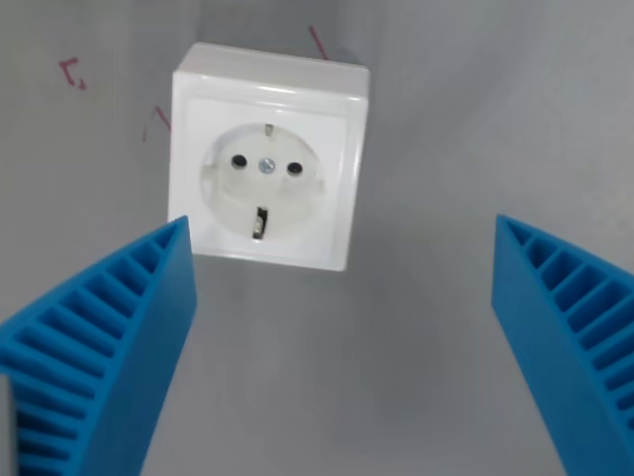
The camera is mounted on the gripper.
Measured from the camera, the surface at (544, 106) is 28.1 cm away.
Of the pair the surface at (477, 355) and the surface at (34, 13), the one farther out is the surface at (477, 355).
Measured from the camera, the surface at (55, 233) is 30.8 cm away.
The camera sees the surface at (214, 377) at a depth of 33.4 cm.
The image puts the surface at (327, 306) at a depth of 31.9 cm.
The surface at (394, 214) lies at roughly 30.0 cm from the camera.
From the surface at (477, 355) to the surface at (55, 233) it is 18.1 cm.
